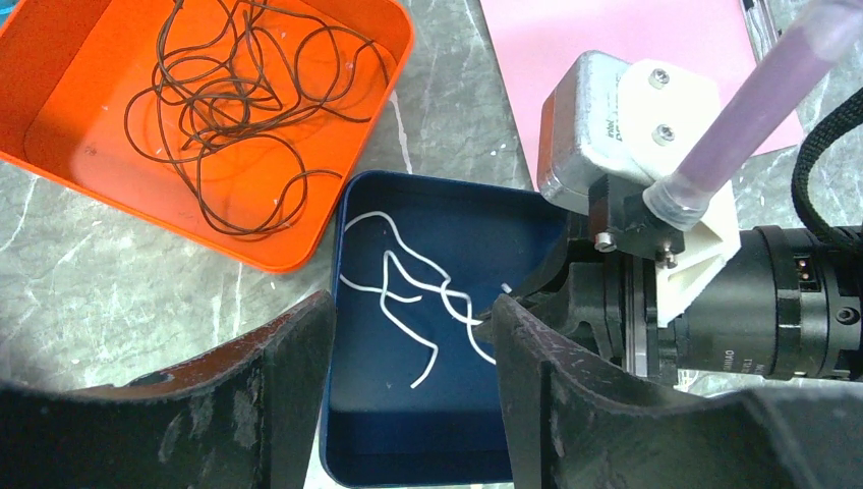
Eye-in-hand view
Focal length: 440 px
| jaw tip to the orange tray at 76,45 distance | 28.0 centimetres. |
| the navy tray at 405,437 left-right relation to gripper | Left. |
